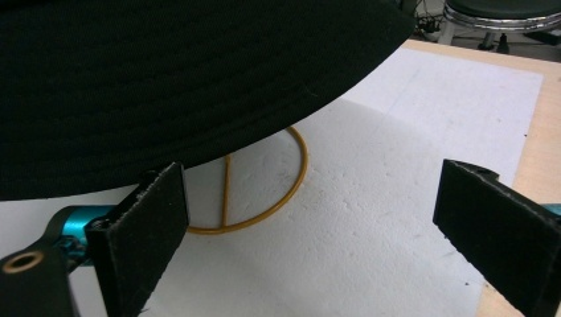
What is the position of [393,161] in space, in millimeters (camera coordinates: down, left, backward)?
(3, -105, -265)

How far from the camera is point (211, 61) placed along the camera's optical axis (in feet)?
0.410

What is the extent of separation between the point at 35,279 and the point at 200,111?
87 mm

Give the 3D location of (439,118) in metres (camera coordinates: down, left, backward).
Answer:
(-0.042, -0.167, -0.298)

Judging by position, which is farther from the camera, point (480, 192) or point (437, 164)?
point (437, 164)

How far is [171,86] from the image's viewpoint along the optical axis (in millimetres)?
121

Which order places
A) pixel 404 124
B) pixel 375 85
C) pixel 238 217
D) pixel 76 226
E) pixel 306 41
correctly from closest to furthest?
pixel 76 226
pixel 306 41
pixel 238 217
pixel 404 124
pixel 375 85

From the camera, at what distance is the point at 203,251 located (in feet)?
0.735

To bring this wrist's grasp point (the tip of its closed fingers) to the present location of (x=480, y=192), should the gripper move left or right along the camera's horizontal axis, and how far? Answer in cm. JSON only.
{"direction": "right", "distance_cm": 4.6}

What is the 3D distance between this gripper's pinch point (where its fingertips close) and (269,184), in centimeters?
15.4

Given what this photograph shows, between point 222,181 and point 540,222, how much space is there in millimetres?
239

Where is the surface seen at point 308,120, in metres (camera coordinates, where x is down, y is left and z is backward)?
(-0.042, -0.032, -0.321)

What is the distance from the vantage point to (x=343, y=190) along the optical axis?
0.249 m

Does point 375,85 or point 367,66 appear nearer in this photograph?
point 367,66

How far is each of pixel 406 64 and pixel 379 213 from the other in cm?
24.4

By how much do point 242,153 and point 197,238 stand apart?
98 millimetres

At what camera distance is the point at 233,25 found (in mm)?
127

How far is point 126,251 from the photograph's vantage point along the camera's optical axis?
0.062 meters

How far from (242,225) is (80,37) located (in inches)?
6.58

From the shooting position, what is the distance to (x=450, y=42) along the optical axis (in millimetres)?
1565

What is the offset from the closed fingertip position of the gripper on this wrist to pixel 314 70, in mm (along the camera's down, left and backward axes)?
(-50, -8, -29)

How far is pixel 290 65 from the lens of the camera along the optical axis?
13.8 cm

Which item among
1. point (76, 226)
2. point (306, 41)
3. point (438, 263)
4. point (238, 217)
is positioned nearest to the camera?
point (76, 226)

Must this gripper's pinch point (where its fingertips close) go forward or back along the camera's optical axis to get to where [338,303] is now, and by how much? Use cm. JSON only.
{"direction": "forward", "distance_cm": 7.5}

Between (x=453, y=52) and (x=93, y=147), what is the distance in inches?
18.52

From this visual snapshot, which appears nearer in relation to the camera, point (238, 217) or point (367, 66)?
point (367, 66)

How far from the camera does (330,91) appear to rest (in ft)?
0.461
